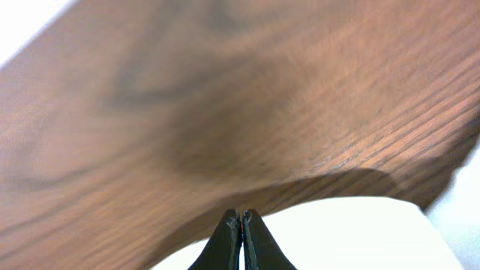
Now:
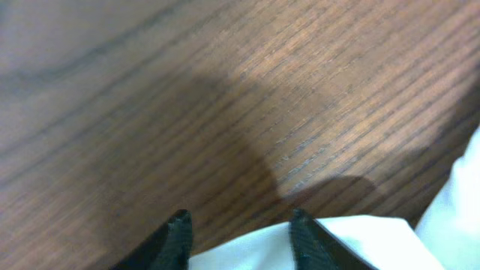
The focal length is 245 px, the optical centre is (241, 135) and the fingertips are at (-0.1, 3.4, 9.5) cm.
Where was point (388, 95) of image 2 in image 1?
[410, 117]
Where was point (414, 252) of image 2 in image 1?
[422, 230]
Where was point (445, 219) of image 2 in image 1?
[448, 209]
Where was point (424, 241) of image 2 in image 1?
[431, 224]
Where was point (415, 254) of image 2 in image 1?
[423, 232]
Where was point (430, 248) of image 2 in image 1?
[435, 229]
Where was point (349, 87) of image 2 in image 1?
[379, 111]
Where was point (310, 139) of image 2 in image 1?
[349, 146]
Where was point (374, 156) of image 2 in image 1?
[397, 161]
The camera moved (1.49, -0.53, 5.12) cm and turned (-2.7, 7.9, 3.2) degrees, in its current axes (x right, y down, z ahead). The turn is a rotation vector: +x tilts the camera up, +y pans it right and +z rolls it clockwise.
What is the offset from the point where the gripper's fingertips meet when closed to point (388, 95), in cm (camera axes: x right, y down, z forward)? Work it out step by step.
In image 1: (410, 117)
Lens distortion: small
Corrected for the turn = (410, 117) rotated by (2.7, -7.9, -3.2) degrees = (363, 99)
Shift in x = 363 - 388 = -25 px
Pixels from centre = 363 - 241 = 122 px
Depth = (focal length · move right - pixels from centre · move ahead) / shift = (245 · 1.49 - 122 · 5.12) / (-25) = (365.05 - 624.64) / (-25) = -259.59 / (-25) = 10.4 cm
Right of the camera = (x - centre x) · depth / focal length = (388 - 241) · 10.4 / 245 = 6.2 cm
Down from the camera = (y - centre y) · depth / focal length = (95 - 135) · 10.4 / 245 = -1.7 cm
Offset = (right, down, depth) - fingertips = (6.2, -1.7, 10.4) - (-0.1, 3.4, 9.5) = (6.3, -5.1, 0.9) cm
Would the fingertips close on that exact spot? no
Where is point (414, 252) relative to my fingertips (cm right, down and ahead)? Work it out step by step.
In image 1: (422, 230)
Lens distortion: small
Corrected for the turn = (422, 230) rotated by (2.7, -7.9, -3.2) degrees = (376, 201)
Shift in y = 201 - 252 = -51 px
Pixels from centre = 201 - 135 = 66 px
Depth = (focal length · move down - pixels from centre · move ahead) / shift = (245 · (-0.53) - 66 · 5.12) / (-51) = (-129.85 - 337.92) / (-51) = -467.77 / (-51) = 9.2 cm
Right of the camera ≈ 6.6 cm
Down from the camera ≈ 4.5 cm
Offset = (right, down, depth) - fingertips = (6.6, 4.5, 9.2) - (-0.1, 3.4, 9.5) = (6.7, 1.1, -0.3) cm
Would the fingertips close on that exact spot? no
